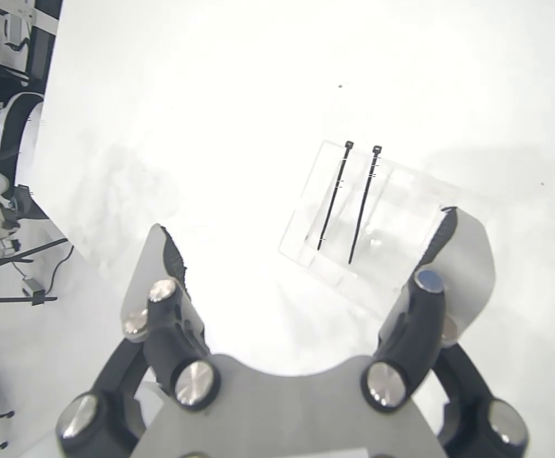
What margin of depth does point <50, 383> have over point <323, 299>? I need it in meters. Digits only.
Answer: 2.30
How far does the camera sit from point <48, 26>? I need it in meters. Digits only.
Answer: 1.08
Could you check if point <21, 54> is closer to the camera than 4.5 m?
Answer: yes
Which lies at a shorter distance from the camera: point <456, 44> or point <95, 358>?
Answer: point <456, 44>
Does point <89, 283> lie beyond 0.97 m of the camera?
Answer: yes
